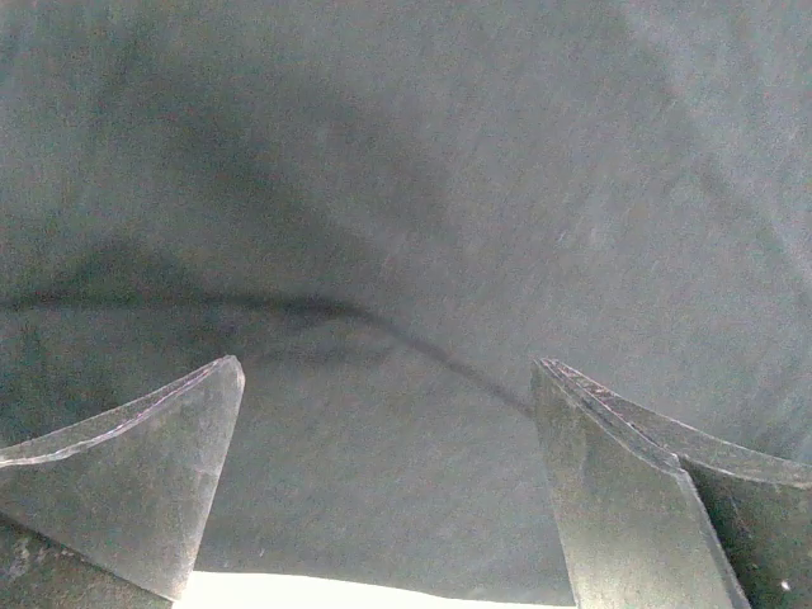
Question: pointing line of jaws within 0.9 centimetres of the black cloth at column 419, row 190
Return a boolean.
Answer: False

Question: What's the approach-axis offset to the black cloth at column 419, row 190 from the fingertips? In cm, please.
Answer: Around 6.3 centimetres.

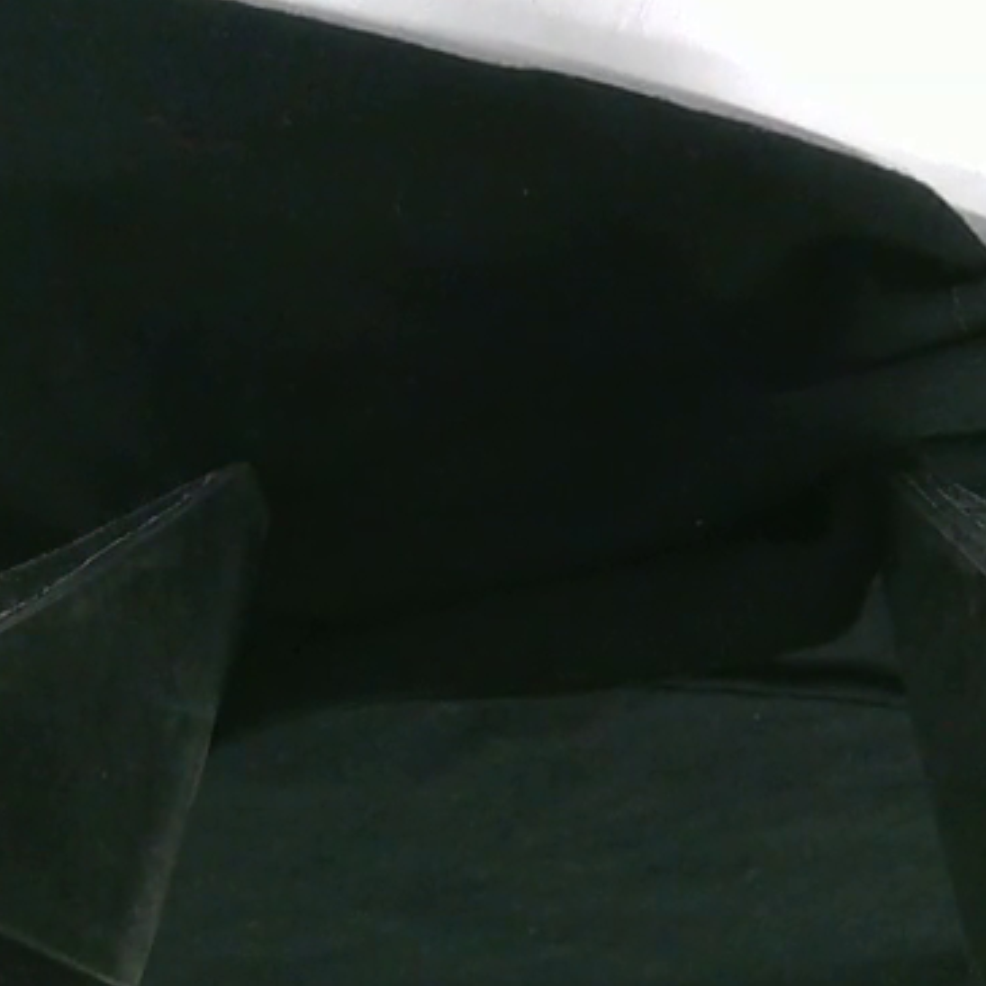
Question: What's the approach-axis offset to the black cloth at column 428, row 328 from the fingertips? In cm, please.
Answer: Around 1.3 centimetres.

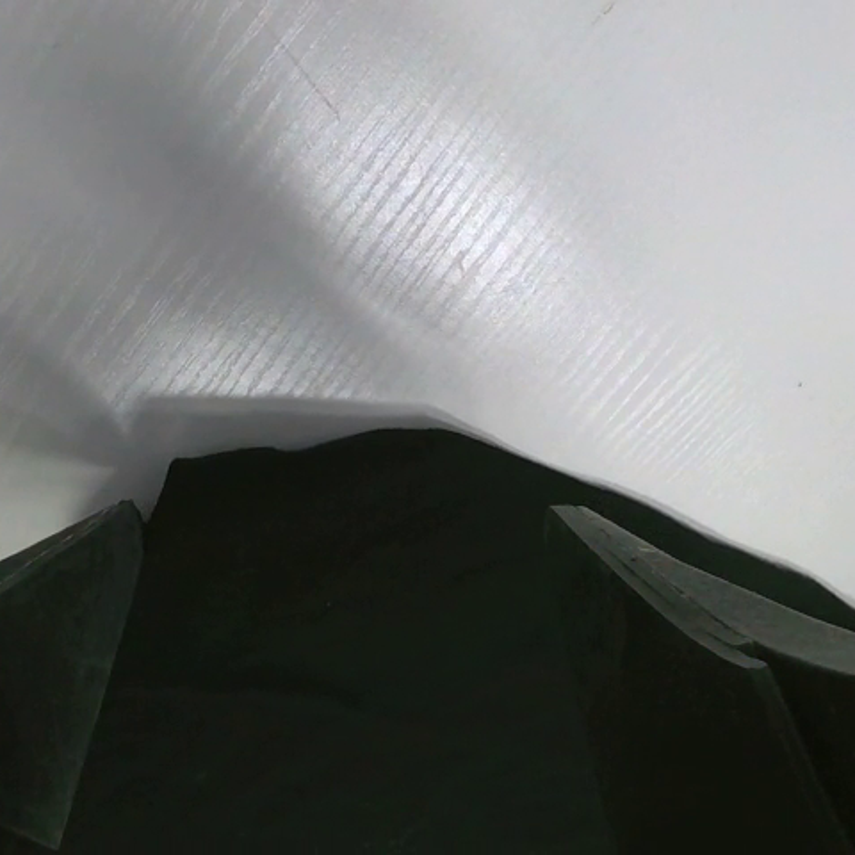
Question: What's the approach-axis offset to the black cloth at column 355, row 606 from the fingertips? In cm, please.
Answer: Around 1.6 centimetres.

